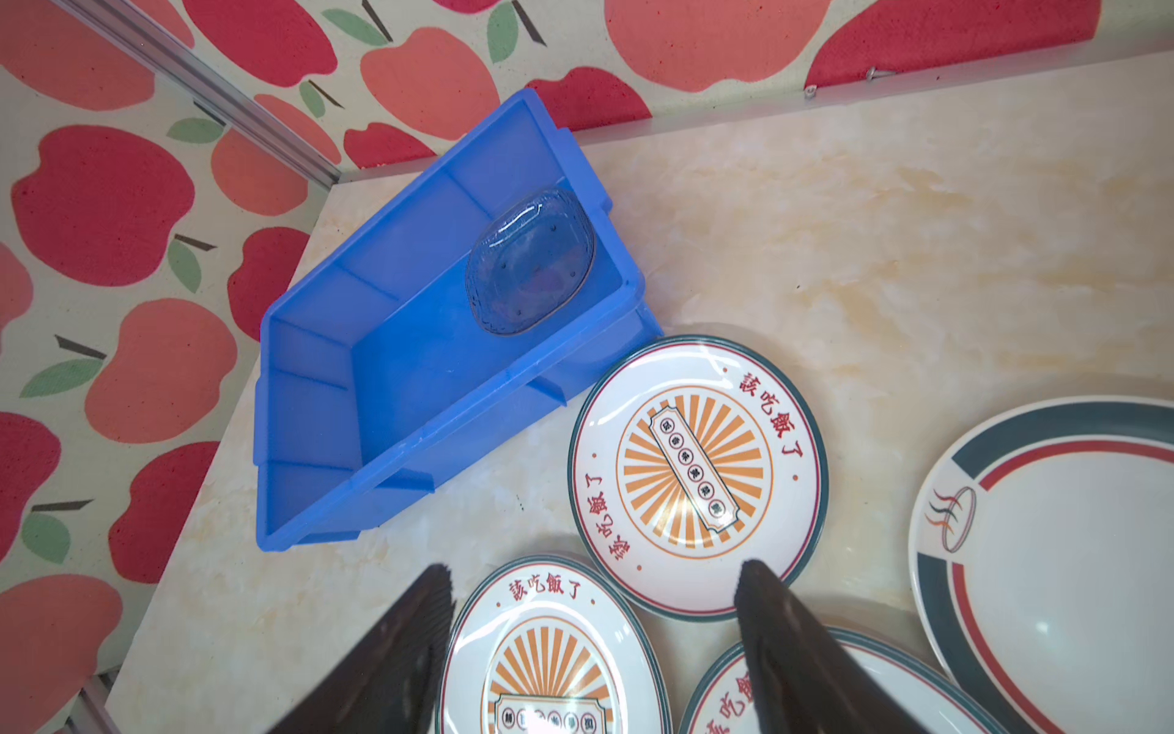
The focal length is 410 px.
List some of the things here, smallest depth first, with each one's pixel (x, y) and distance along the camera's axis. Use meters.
round plate: [721, 702], 0.246 m
round plate: [694, 459], 0.298 m
round plate: [545, 638], 0.305 m
clear plastic container: [531, 261], 0.422 m
blue plastic bin: [380, 383], 0.463 m

